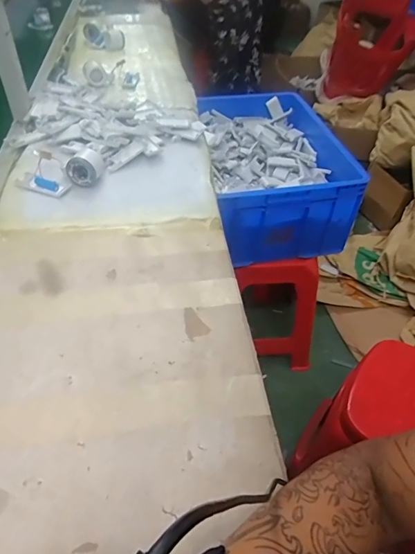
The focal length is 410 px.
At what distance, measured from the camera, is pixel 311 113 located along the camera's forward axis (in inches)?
45.59

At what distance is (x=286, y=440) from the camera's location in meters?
1.100

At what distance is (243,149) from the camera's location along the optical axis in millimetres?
1157

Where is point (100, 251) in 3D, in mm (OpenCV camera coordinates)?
(-169, -40, 640)

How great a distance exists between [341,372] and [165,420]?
0.999 metres

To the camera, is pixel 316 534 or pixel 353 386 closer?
pixel 316 534

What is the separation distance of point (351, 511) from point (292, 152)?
963 mm

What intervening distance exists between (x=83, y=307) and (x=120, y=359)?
10.3 centimetres

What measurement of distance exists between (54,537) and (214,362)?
0.242 meters

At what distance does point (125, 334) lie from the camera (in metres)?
0.536

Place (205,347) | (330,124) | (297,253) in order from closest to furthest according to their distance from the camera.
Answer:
(205,347), (297,253), (330,124)

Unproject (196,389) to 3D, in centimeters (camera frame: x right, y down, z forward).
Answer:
(-1.4, 13.3, 48.1)

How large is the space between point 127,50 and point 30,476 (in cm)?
133.6

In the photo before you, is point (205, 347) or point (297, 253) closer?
point (205, 347)

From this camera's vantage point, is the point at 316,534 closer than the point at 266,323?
Yes

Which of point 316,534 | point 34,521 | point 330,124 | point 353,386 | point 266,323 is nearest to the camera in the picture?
point 316,534

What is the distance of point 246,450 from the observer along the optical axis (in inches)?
17.24

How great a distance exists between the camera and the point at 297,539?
323 millimetres

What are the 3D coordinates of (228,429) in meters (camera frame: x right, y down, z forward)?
(0.023, 0.169, 0.451)

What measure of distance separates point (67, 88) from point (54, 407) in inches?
34.45

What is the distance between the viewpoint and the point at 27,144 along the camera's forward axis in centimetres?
85.3

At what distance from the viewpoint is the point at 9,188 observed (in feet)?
2.445

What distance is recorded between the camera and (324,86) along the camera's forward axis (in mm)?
2149
